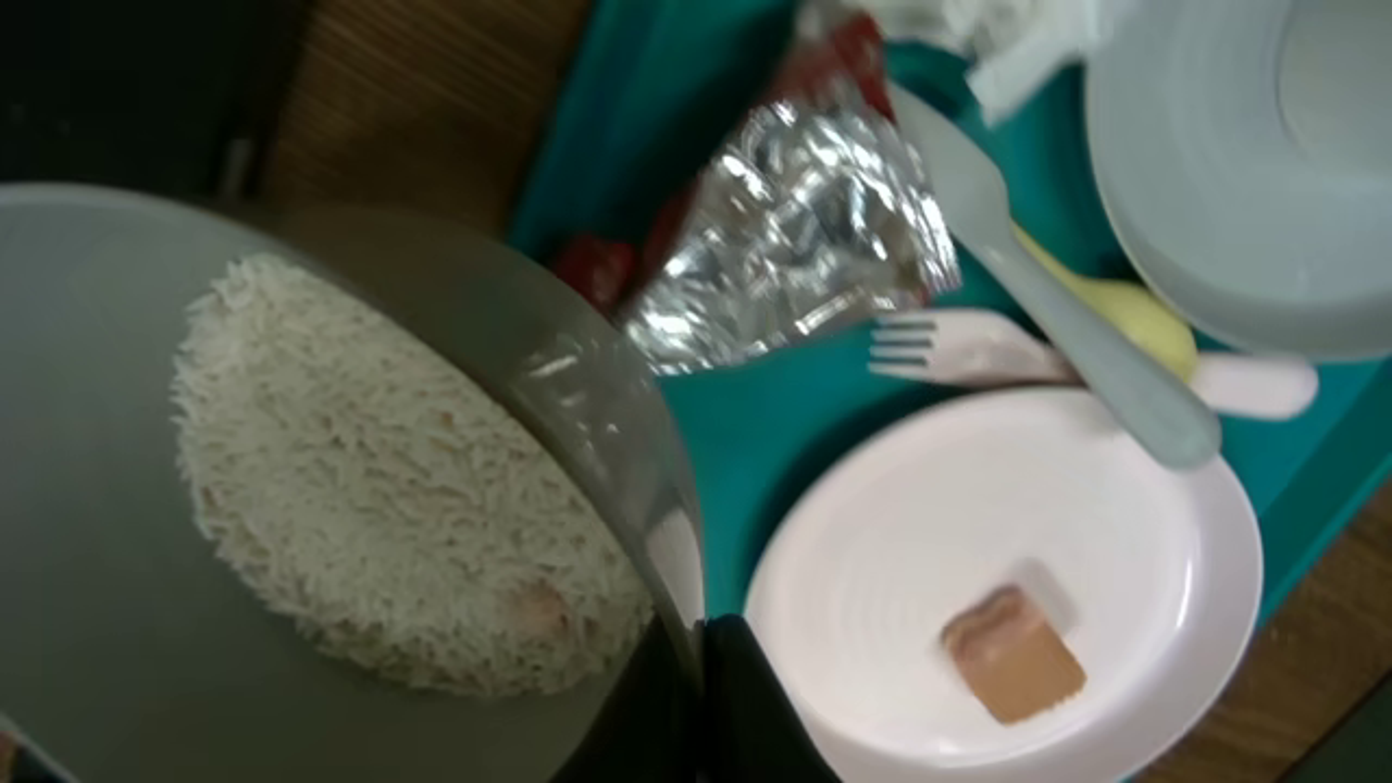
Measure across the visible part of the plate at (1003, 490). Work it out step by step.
Actual span ≈ 18.0 cm
Edges: (753, 586), (1260, 586)
Span in the image = 1260 − 753 = 507 px
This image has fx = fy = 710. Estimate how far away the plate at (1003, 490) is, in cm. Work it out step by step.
Depth = focal length × actual span ÷ span in the image = 710 × 18.0 ÷ 507 = 25.2 cm
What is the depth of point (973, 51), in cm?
17.4
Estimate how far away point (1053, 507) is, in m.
0.254
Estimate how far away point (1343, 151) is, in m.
0.206
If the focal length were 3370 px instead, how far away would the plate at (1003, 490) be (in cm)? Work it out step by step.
Depth = focal length × actual span ÷ span in the image = 3370 × 18.0 ÷ 507 = 119.6 cm
